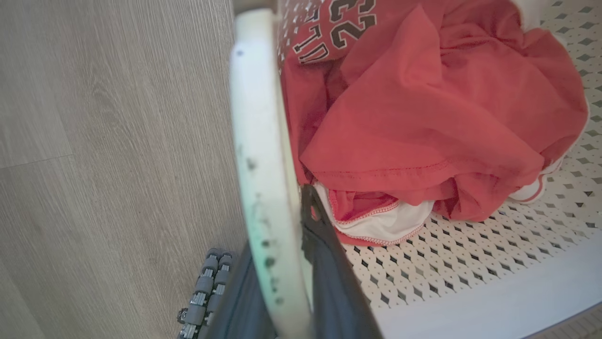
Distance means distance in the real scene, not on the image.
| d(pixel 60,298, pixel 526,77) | 721 mm |
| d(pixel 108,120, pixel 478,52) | 465 mm |
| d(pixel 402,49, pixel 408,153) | 68 mm |
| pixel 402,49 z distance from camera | 111 mm |
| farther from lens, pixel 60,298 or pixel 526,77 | pixel 60,298 |
